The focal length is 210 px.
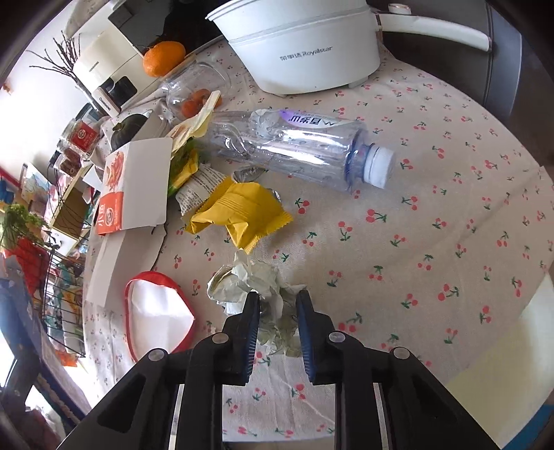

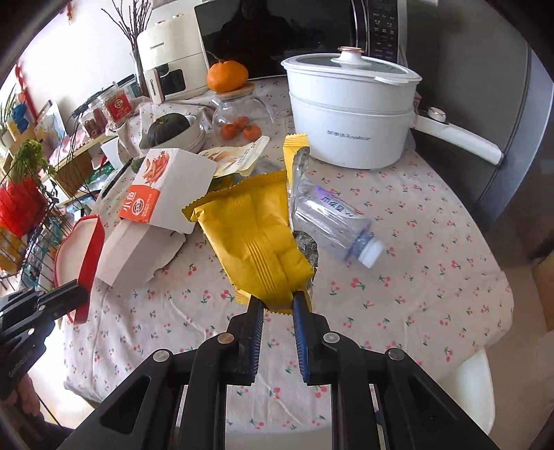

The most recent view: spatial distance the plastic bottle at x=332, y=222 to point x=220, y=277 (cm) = 15.0
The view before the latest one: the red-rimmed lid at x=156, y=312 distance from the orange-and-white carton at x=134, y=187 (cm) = 15.2
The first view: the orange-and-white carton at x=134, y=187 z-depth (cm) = 21.1
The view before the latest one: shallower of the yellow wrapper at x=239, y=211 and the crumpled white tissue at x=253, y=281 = crumpled white tissue
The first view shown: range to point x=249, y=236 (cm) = 16.8
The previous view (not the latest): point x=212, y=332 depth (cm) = 17.4
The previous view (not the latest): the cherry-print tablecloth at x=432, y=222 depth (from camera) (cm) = 13.6
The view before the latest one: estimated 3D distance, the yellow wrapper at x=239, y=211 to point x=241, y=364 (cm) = 11.1
